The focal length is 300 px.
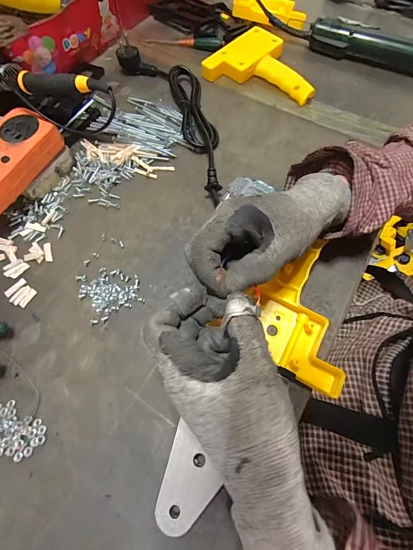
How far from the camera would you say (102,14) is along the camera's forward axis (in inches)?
16.80

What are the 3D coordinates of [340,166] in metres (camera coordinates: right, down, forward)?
(0.125, -0.103, 0.266)

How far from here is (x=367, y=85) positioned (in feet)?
1.411

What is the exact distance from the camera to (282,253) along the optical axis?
0.724 ft

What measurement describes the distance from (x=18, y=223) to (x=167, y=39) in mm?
396

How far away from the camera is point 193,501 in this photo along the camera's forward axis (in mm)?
242

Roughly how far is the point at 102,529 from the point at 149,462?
0.052 m

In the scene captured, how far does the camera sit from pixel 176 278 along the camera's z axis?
1.056ft

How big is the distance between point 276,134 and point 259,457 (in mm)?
370

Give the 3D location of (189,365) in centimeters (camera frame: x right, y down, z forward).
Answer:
(-1.0, 5.3, 18.9)

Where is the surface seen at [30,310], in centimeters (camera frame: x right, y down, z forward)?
(-17.9, 3.4, 31.5)

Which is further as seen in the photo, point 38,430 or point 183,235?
point 183,235

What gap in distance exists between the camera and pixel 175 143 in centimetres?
38.9

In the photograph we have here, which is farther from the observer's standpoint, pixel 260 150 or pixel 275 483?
pixel 260 150

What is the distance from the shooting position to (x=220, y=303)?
0.232 m

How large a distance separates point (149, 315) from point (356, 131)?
36.3 centimetres

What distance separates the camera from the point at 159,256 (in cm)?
33.6

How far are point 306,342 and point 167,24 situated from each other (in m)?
0.583

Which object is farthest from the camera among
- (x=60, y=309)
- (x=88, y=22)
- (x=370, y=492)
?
(x=88, y=22)

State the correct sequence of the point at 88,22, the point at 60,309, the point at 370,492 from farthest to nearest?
the point at 88,22, the point at 370,492, the point at 60,309

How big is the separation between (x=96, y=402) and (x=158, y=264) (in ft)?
0.465

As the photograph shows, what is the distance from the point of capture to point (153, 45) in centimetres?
47.0

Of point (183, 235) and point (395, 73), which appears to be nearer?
point (183, 235)
